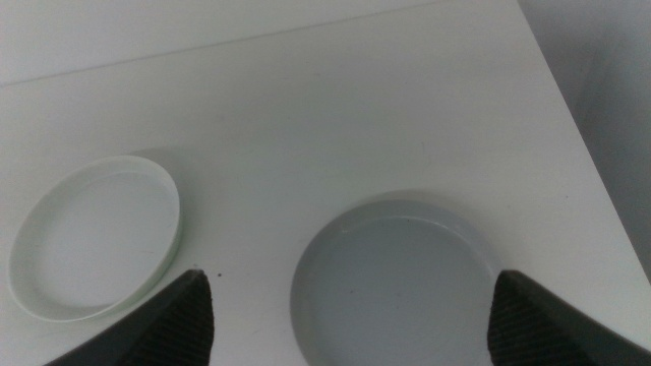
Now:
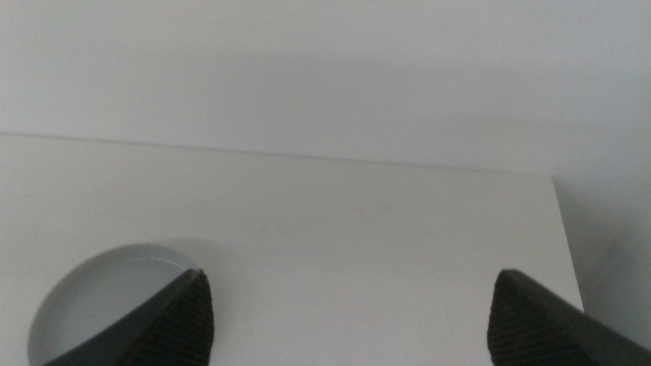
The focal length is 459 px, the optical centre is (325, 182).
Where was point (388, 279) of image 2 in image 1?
[362, 130]
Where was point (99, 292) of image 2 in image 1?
[75, 213]
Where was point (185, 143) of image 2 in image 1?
[129, 59]
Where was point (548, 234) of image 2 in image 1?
[521, 45]
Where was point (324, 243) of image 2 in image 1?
[292, 114]
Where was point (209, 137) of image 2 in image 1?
[150, 44]
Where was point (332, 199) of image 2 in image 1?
[291, 72]
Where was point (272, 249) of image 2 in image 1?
[239, 133]
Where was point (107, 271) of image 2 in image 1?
[78, 194]
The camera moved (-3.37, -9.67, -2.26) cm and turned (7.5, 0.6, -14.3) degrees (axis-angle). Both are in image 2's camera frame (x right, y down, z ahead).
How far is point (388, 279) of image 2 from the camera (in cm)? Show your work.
Match in image 1: (362, 130)
Lens distortion: small
Without the rotation = (362, 130) rotated by (-7.5, -0.6, 14.3) degrees = (361, 200)
Disparity in y = 200 - 279 = -79 px
Pixels from centre = 200 - 182 = 18 px
Depth = (focal length * move down - pixels from centre * move ahead) / disparity = (459 * (-9.67) - 18 * (-2.26)) / (-79) = (-4438.53 - (-40.68)) / (-79) = -4397.85 / (-79) = 55.7 cm
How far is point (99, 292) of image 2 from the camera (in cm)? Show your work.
Match in image 1: (75, 213)
Lens distortion: small
Without the rotation = (75, 213) rotated by (-7.5, -0.6, 14.3) degrees = (59, 209)
Disparity in y = 209 - 292 = -83 px
Pixels from centre = 209 - 182 = 27 px
Depth = (focal length * move down - pixels from centre * move ahead) / disparity = (459 * (-9.67) - 27 * (-2.26)) / (-83) = (-4438.53 - (-61.02)) / (-83) = -4377.51 / (-83) = 52.7 cm
